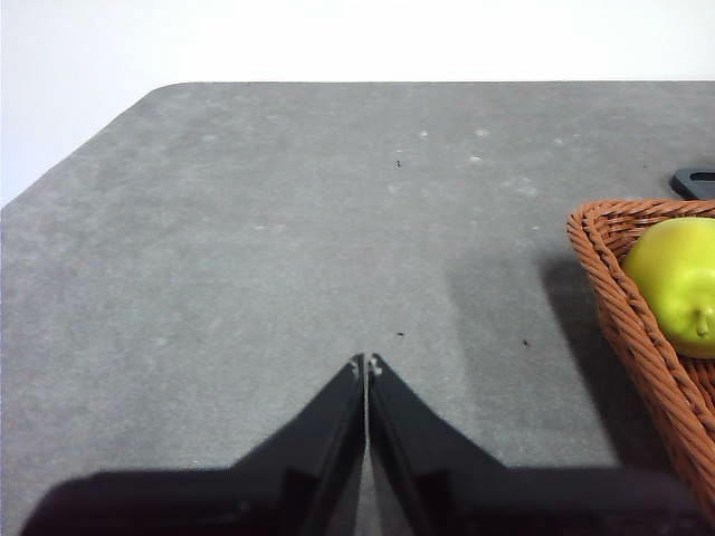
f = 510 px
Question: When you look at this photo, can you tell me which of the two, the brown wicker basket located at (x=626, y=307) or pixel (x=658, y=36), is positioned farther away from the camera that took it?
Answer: Pixel (x=658, y=36)

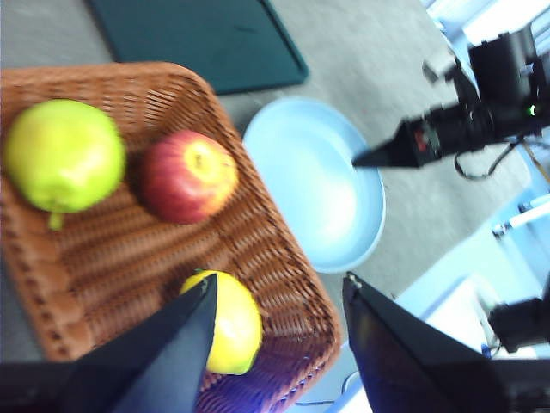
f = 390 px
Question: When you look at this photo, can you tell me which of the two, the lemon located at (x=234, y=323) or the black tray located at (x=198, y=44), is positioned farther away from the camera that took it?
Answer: The black tray

